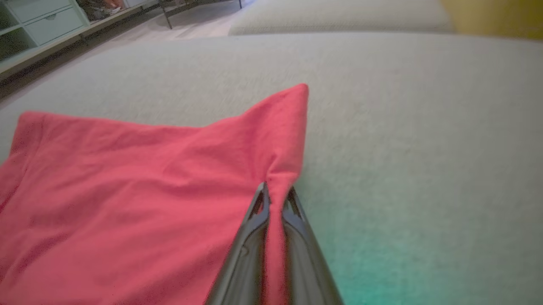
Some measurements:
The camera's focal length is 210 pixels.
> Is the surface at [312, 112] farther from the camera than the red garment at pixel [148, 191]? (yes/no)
yes
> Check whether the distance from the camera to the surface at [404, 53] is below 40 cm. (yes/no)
yes
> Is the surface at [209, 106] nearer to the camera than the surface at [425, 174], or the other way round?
surface at [425, 174]
